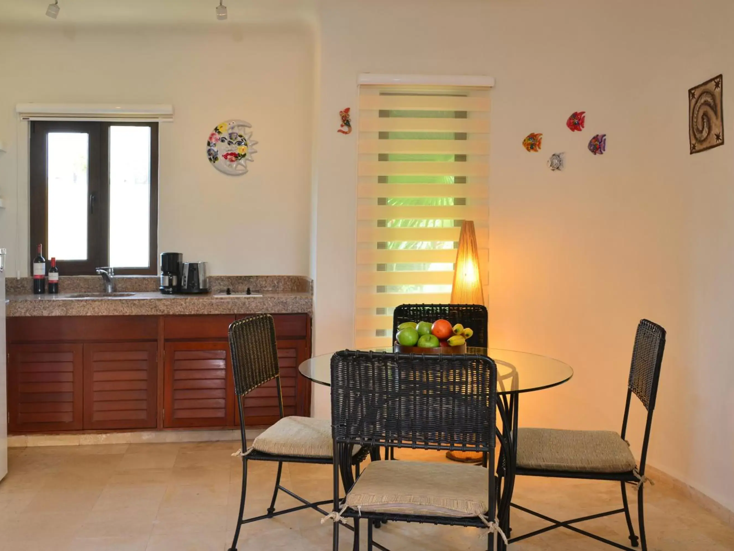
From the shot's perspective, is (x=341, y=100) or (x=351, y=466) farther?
(x=341, y=100)

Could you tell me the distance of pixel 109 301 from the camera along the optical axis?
3.67 metres

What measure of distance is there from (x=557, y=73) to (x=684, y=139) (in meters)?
0.83

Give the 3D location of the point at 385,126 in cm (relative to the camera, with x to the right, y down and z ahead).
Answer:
(10, -84, 374)

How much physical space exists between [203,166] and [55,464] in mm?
1958

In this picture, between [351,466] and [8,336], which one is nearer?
[351,466]

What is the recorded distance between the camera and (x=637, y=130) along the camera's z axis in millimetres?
3546

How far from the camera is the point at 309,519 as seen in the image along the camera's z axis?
2.79m

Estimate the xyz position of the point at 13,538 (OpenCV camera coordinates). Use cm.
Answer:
(-138, 103, 259)

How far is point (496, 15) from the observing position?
12.3 ft

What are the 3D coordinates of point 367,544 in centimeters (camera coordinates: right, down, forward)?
(0, 100, 249)

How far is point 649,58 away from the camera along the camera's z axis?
3.46 meters

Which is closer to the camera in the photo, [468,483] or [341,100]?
[468,483]

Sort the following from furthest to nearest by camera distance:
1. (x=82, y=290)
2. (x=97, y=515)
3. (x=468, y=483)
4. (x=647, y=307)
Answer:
(x=82, y=290) → (x=647, y=307) → (x=97, y=515) → (x=468, y=483)

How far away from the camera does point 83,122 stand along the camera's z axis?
13.7 ft

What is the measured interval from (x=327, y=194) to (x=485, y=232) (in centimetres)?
92

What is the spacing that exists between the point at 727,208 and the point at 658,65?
2.98 ft

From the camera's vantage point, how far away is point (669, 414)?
3.30 meters

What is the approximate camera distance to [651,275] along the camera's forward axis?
341 cm

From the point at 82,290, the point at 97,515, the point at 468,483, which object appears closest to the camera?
the point at 468,483

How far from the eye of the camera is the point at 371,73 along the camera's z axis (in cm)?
368

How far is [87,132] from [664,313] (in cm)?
353

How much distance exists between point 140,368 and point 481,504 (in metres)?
2.47
